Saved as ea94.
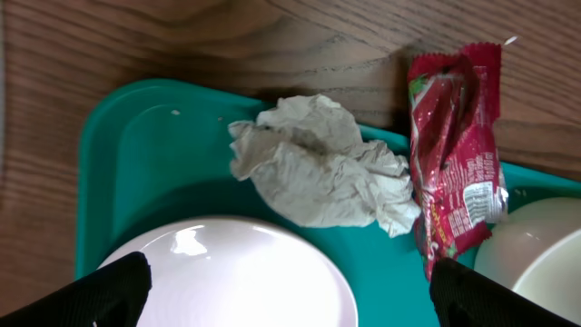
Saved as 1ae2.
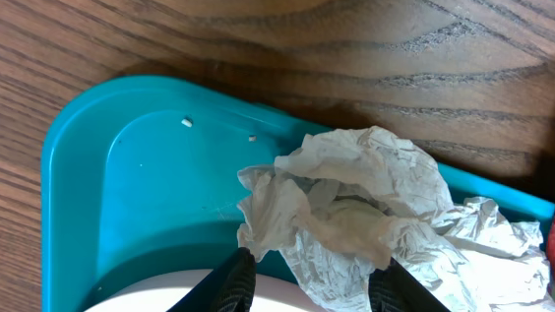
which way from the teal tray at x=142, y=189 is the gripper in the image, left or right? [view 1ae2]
right
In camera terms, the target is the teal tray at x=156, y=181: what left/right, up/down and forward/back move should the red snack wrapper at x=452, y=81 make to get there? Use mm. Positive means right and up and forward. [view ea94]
-162, -51, +40
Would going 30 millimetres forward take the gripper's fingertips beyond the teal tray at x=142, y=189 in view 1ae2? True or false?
false
